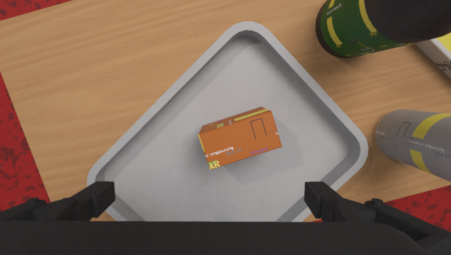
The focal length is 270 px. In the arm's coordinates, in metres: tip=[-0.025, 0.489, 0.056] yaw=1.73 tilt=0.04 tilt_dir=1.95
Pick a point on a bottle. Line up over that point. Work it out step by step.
Bottle: at (379, 24)
Where the gripper would land: (212, 157)
Error right in the picture ~ 0.111 m
Error up in the picture ~ 0.098 m
Picture right, in the arm's axes = (cos(yaw), sin(yaw)) = (cos(1.73), sin(1.73)) = (-0.159, 0.987)
Picture up, in the arm's axes = (-sin(yaw), cos(yaw)) = (-0.987, -0.159)
Move = error right * picture right + error up * picture up = 0.111 * (-0.159, 0.987) + 0.098 * (-0.987, -0.159) = (-0.114, 0.094) m
Target = tip + move = (-0.025, 0.489) + (-0.114, 0.094) = (-0.139, 0.583) m
Distance to move = sqrt((-0.114)**2 + 0.094**2) = 0.148 m
Lined up to begin with (within 0.02 m)? 0.148 >= 0.02, so no
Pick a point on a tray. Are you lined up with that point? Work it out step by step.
Tray: at (248, 186)
Where the gripper would land: (212, 157)
Error right in the picture ~ 0.036 m
Error up in the picture ~ -0.048 m
Picture right, in the arm's axes = (cos(yaw), sin(yaw)) = (cos(1.73), sin(1.73)) = (-0.159, 0.987)
Picture up, in the arm's axes = (-sin(yaw), cos(yaw)) = (-0.987, -0.159)
Move = error right * picture right + error up * picture up = 0.036 * (-0.159, 0.987) + (-0.048) * (-0.987, -0.159) = (0.042, 0.043) m
Target = tip + move = (-0.025, 0.489) + (0.042, 0.043) = (0.017, 0.532) m
Distance to move = sqrt(0.042**2 + 0.043**2) = 0.060 m
Lined up (within 0.02 m)? 0.060 >= 0.02, so no
